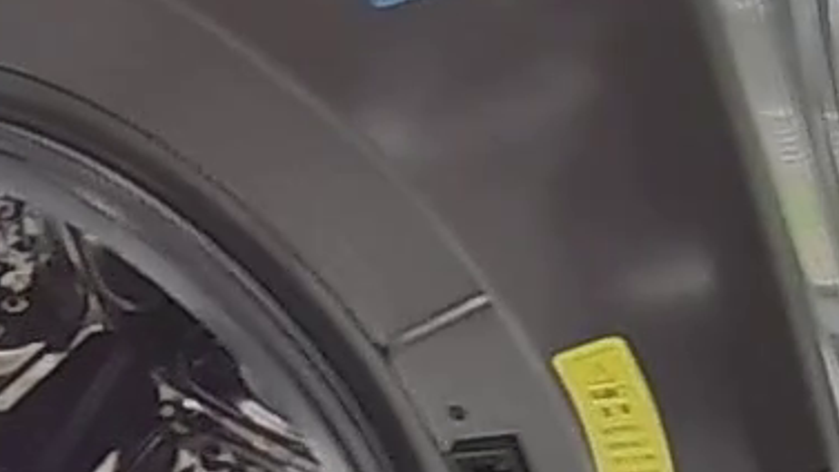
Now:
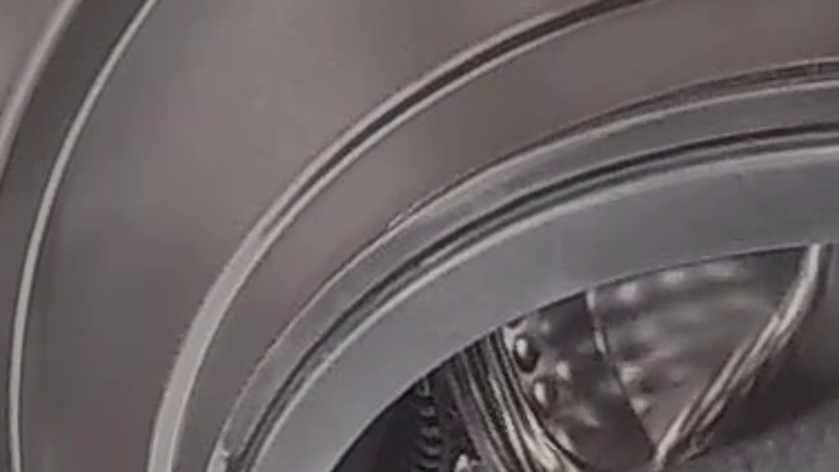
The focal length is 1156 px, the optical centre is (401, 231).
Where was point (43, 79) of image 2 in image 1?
out of view
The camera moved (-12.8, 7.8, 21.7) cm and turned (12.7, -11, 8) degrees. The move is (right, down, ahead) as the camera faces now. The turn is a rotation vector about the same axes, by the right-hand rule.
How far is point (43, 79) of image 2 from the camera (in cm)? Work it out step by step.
In image 1: out of view, so can't triangulate
Depth by eye ≈ 21.5 cm
